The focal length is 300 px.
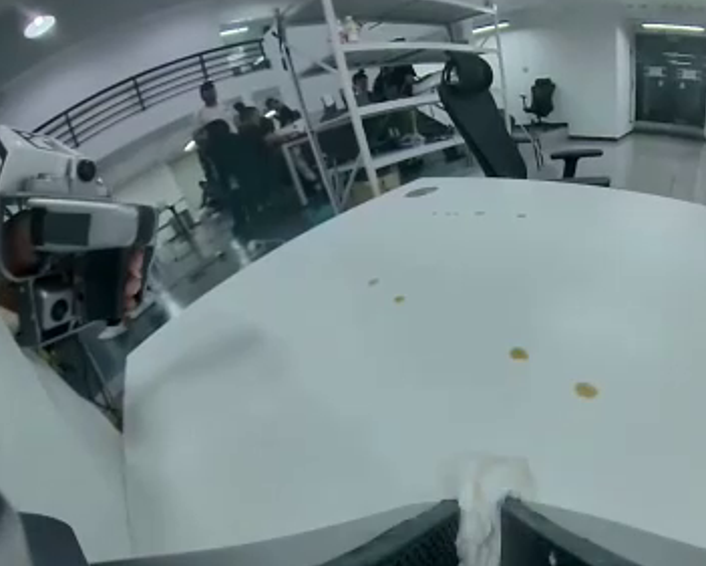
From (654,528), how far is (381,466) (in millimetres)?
123

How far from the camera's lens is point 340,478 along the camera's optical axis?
0.13 meters

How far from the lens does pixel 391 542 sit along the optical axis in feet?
0.21

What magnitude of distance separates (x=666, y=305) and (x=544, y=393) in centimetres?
11.7

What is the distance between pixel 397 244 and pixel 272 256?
231 mm

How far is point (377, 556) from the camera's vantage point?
6.1cm

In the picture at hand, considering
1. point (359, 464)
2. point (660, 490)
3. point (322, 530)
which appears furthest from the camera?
point (359, 464)

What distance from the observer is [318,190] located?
3847mm

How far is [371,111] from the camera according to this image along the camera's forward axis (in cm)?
209.0

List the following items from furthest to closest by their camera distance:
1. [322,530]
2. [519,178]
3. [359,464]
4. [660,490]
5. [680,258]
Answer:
[519,178] > [680,258] > [359,464] > [322,530] > [660,490]

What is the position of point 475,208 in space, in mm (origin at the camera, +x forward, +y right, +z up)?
(385, 153, 104)

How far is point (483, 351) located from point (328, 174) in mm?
2639

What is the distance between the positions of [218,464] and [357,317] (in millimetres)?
144

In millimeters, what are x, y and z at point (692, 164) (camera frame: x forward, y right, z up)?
(2499, 4348, 2088)

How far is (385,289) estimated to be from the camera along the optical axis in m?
0.28

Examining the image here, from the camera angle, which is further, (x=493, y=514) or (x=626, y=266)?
(x=626, y=266)

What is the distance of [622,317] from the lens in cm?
13.7

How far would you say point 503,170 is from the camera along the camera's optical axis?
42.22 inches

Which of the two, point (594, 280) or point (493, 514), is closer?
point (493, 514)

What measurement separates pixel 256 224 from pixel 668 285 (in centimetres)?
371.7

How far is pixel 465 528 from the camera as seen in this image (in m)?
0.08

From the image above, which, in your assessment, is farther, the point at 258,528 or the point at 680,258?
the point at 680,258

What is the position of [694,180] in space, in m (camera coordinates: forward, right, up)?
(2.044, 3.601, 1.515)
